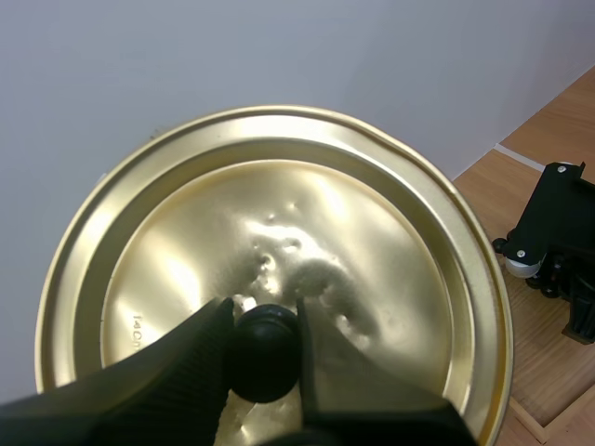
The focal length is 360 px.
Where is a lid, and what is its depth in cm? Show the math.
Pixel: (257, 204)
Edges: (65, 236), (504, 288)
Apparent span = √((504 - 65)² + (288 - 236)²) = 442 px
Physical span ≈ 16.2 cm
Distance from the camera = focal length · physical span / apparent span = 360 · 16.2 / 442 = 13.2 cm
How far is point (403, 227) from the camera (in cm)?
14.0
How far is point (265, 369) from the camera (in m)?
0.110
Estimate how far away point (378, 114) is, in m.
0.421
